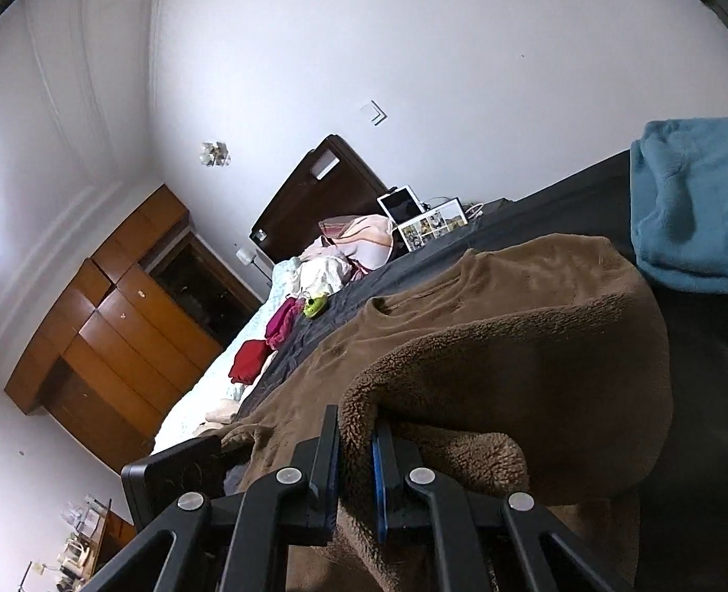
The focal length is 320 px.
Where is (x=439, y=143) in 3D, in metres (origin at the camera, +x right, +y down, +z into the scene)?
(0.278, -0.572, 1.078)

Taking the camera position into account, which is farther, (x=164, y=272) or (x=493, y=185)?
(x=164, y=272)

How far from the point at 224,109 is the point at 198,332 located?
8.561 feet

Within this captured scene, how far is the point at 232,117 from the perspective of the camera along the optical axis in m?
1.618

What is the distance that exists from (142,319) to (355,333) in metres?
3.578

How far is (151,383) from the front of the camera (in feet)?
9.890

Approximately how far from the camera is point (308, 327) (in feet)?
2.642

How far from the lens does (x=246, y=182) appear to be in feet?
6.952

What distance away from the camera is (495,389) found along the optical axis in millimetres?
113

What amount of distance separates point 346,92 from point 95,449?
4.734 meters

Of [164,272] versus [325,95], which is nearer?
[325,95]

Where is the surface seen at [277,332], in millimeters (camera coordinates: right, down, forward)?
(-378, 155, 1357)

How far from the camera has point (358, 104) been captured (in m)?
1.131

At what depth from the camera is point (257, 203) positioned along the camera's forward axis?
2278 millimetres

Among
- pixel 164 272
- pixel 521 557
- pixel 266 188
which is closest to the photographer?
pixel 521 557

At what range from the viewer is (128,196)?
9.923 ft

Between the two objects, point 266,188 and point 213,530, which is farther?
point 266,188

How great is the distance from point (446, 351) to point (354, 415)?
3.9cm

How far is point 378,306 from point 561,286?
1.063 feet

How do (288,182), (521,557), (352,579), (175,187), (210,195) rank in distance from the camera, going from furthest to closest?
(175,187) → (210,195) → (288,182) → (352,579) → (521,557)

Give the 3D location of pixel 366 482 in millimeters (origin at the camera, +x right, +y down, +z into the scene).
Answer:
(1, 56, 86)

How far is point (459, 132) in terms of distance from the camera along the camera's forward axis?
991 mm

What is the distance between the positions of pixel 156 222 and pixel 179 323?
1.294 m
